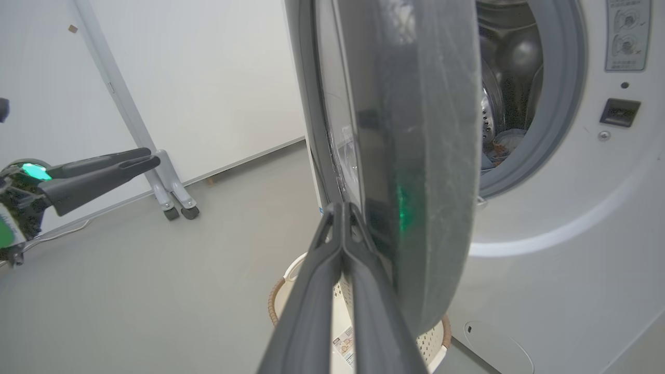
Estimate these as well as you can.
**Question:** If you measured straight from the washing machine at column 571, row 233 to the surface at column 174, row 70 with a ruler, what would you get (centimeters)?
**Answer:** 108.6 cm.

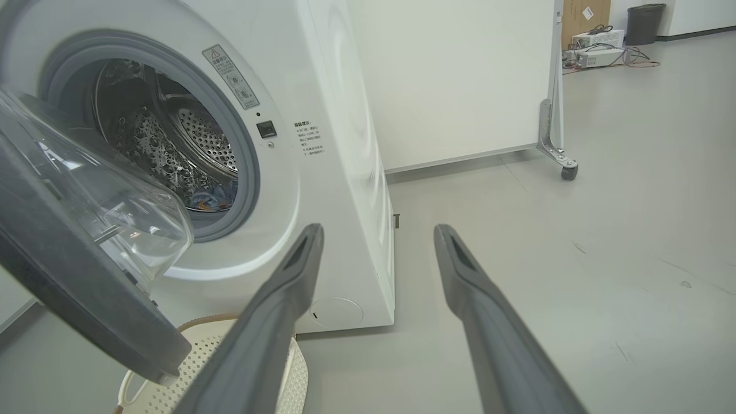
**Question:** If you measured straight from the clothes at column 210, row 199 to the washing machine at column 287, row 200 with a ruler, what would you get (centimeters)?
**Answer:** 21.5 cm.

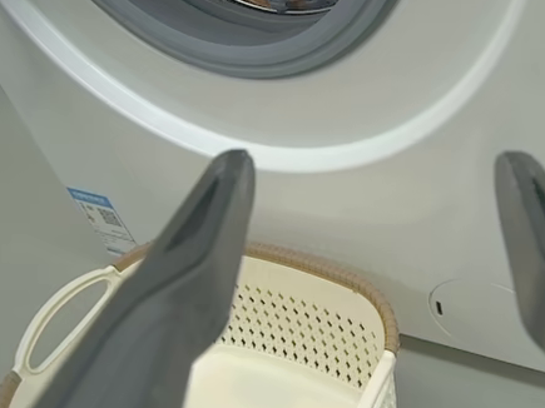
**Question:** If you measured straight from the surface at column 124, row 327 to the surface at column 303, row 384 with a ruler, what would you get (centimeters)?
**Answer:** 51.7 cm.

